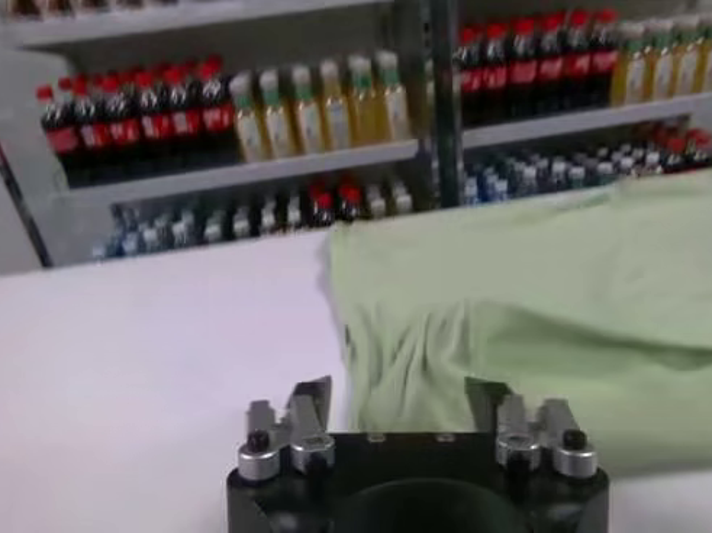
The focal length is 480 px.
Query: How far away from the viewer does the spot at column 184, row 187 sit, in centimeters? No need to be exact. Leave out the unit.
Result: 119
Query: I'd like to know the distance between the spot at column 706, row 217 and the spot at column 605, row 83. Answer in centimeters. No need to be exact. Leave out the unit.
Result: 95
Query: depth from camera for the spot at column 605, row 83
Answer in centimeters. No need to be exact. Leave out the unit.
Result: 122
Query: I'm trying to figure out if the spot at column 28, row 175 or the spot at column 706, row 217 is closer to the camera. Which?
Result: spot at column 706, row 217
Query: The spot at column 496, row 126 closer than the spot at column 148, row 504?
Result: no
